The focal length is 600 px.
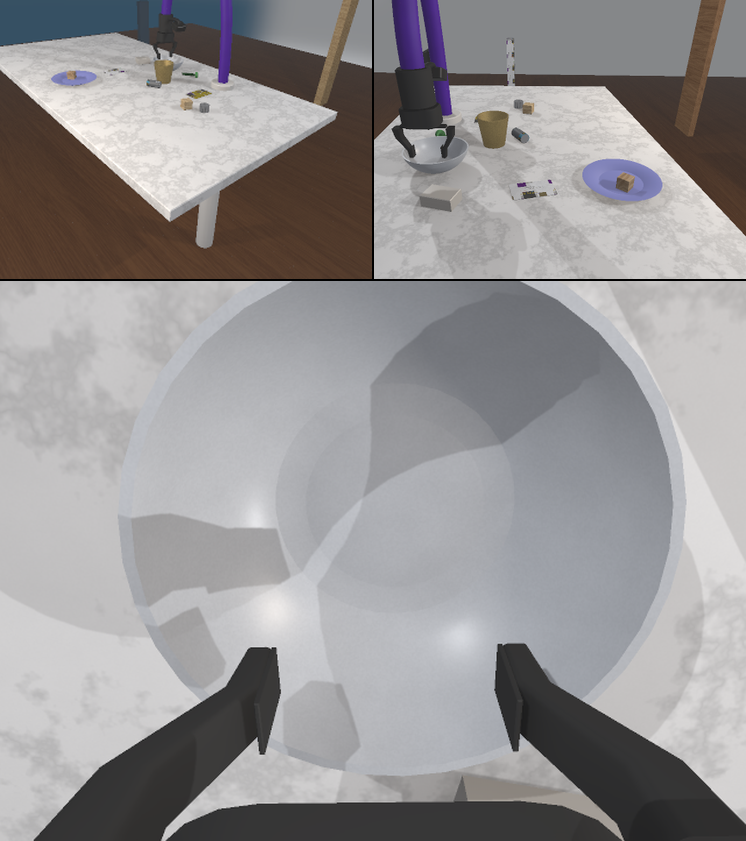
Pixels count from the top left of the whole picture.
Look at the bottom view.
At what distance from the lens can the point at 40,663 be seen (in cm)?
20.2

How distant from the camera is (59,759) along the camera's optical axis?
0.218m

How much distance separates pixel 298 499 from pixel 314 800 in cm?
11.9

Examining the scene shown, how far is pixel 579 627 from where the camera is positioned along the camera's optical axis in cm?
16.6

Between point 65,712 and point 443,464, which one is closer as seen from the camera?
point 443,464

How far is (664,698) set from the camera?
21.0 centimetres

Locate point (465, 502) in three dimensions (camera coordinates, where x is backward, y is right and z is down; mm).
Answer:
(-178, 27, -17)

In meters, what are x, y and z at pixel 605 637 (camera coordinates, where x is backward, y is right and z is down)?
(-0.159, 0.061, 0.020)

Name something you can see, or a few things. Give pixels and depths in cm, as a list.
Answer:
- bowl [401, 509]: 17.8 cm

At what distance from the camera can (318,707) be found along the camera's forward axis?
175 millimetres

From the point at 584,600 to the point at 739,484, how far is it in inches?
2.50

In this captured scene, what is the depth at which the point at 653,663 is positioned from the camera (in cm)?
20.5

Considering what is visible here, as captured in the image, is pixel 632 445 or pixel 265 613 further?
pixel 265 613

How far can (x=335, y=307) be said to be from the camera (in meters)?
0.137

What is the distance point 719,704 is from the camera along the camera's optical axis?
0.694 ft

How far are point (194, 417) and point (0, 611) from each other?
4.21 inches

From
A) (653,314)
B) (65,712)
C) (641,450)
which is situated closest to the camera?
(641,450)

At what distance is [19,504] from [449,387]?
0.132 meters
